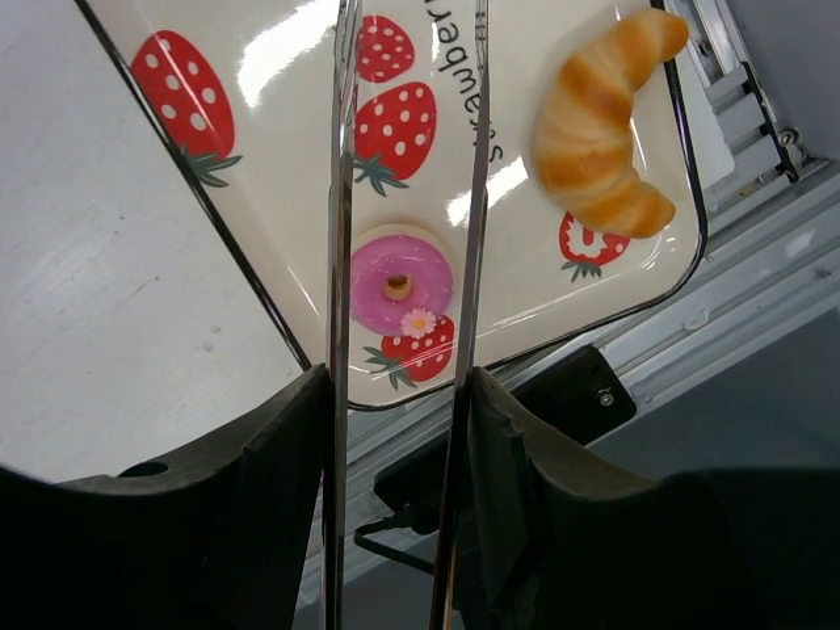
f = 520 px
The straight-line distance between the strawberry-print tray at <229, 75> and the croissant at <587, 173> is 20 centimetres.
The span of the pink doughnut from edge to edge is 6 centimetres.
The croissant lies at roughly 26 centimetres from the camera.
